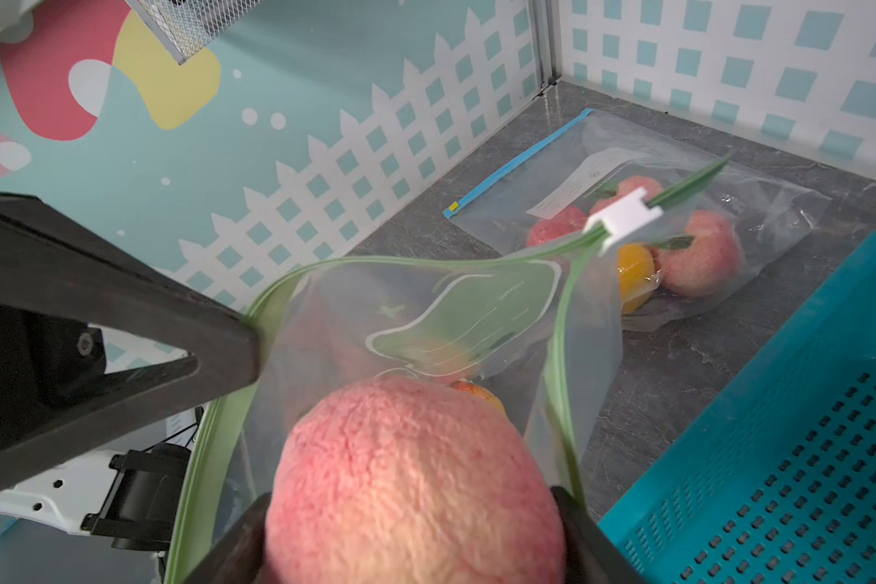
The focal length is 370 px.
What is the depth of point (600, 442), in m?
0.345
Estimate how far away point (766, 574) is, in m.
0.254
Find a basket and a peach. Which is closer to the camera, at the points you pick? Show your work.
Basket: at (775, 526), depth ≈ 26.5 cm
Peach: at (416, 528), depth ≈ 6.7 cm
Depths: 6.7 < 26.5
Answer: peach
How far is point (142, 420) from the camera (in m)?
0.107
